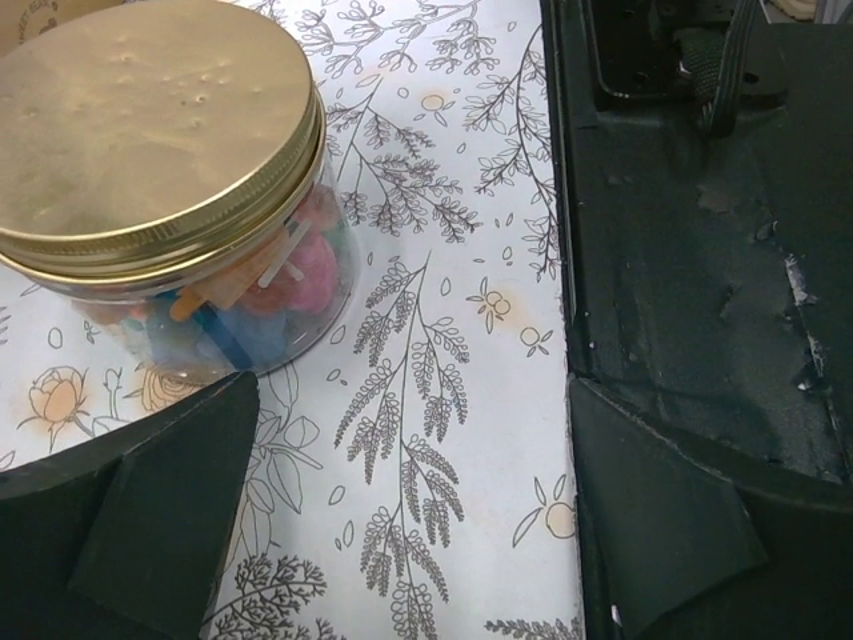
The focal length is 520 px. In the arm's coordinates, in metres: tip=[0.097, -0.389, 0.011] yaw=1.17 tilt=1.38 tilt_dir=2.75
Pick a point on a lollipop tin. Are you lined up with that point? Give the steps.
Lollipop tin: at (169, 200)
Where the gripper would land if lowered vertically: (411, 391)
Gap right in the image: about -0.043 m
Gap up in the image: about 0.013 m
Image right, in the arm's axes = (cos(yaw), sin(yaw)) = (cos(1.17), sin(1.17)) = (0.390, 0.921)
Image up, in the arm's axes = (-sin(yaw), cos(yaw)) = (-0.921, 0.390)
Move = gap right * image right + gap up * image up = -0.043 * (0.390, 0.921) + 0.013 * (-0.921, 0.390) = (-0.029, -0.035) m
New position = tip + move = (0.097, -0.389) + (-0.029, -0.035) = (0.068, -0.424) m
Length of the move = sqrt((-0.029)^2 + (-0.035)^2) = 0.045 m
Lined up (within 0.02 m)? 0.045 >= 0.02, so no
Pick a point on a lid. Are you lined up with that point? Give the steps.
Lid: at (161, 120)
Where the gripper would land if lowered vertically: (411, 391)
Gap right in the image: about -0.050 m
Gap up in the image: about 0.035 m
Image right, in the arm's axes = (cos(yaw), sin(yaw)) = (cos(1.17), sin(1.17)) = (0.390, 0.921)
Image up, in the arm's axes = (-sin(yaw), cos(yaw)) = (-0.921, 0.390)
Move = gap right * image right + gap up * image up = -0.050 * (0.390, 0.921) + 0.035 * (-0.921, 0.390) = (-0.052, -0.032) m
New position = tip + move = (0.097, -0.389) + (-0.052, -0.032) = (0.045, -0.421) m
Length of the move = sqrt((-0.052)^2 + (-0.032)^2) = 0.061 m
Lined up (within 0.02 m)? 0.061 >= 0.02, so no
